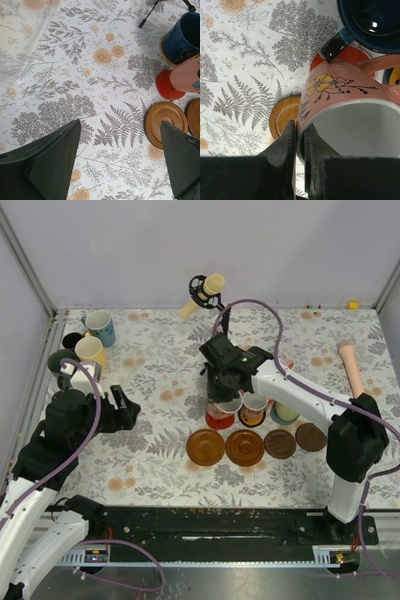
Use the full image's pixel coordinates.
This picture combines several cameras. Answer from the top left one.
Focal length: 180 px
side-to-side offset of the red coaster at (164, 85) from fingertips right: 4.1 inches
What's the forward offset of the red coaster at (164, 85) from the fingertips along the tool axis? 8.9 inches
